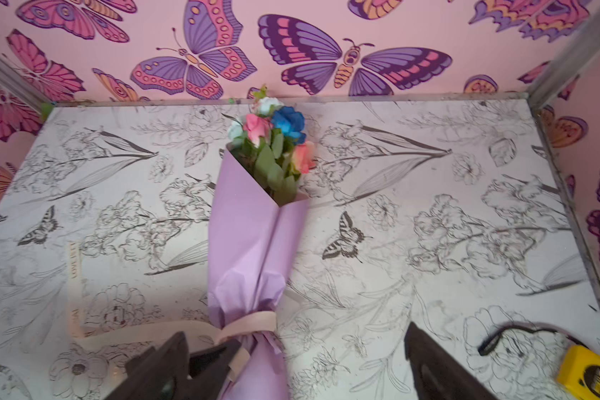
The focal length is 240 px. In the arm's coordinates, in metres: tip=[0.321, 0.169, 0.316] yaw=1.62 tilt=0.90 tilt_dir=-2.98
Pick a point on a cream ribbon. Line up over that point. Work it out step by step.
Cream ribbon: at (254, 321)
Where the gripper would land: (322, 330)
Gap right in the picture ≈ -0.092 m
Gap up in the picture ≈ 0.013 m
Picture right, in the arm's axes = (cos(yaw), sin(yaw)) = (cos(1.62), sin(1.62)) = (-0.049, 0.999)
Picture up, in the arm's axes = (-sin(yaw), cos(yaw)) = (-0.999, -0.049)
Move = gap right * picture right + gap up * picture up = -0.092 * (-0.049, 0.999) + 0.013 * (-0.999, -0.049) = (-0.008, -0.093) m
Target = tip + move = (0.321, 0.169) + (-0.008, -0.093) = (0.313, 0.076) m
Length of the move = sqrt((-0.008)^2 + (-0.093)^2) = 0.093 m
Lined up before the move (within 0.02 m)? 0.093 >= 0.02, so no
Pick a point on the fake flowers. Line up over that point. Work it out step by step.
Fake flowers: at (276, 136)
Where the gripper would land: (322, 330)
Gap right in the picture ≈ -0.062 m
Gap up in the picture ≈ 0.280 m
Picture right, in the arm's axes = (cos(yaw), sin(yaw)) = (cos(1.62), sin(1.62)) = (-0.049, 0.999)
Picture up, in the arm's axes = (-sin(yaw), cos(yaw)) = (-0.999, -0.049)
Move = gap right * picture right + gap up * picture up = -0.062 * (-0.049, 0.999) + 0.280 * (-0.999, -0.049) = (-0.277, -0.076) m
Target = tip + move = (0.321, 0.169) + (-0.277, -0.076) = (0.044, 0.093) m
Length of the move = sqrt((-0.277)^2 + (-0.076)^2) = 0.287 m
Lined up before the move (within 0.02 m)? 0.287 >= 0.02, so no
